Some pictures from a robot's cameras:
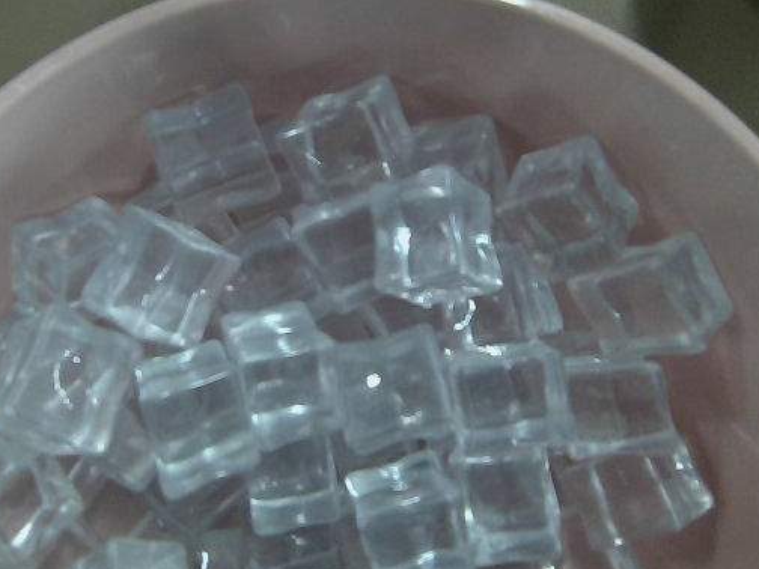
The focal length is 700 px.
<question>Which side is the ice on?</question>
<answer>left</answer>
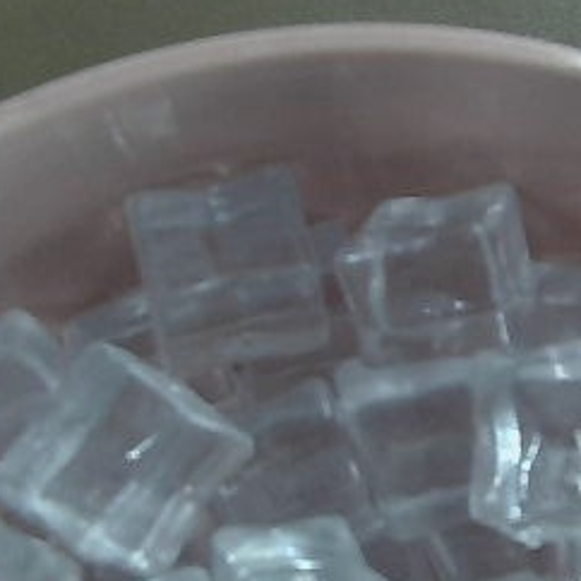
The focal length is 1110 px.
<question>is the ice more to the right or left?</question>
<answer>left</answer>
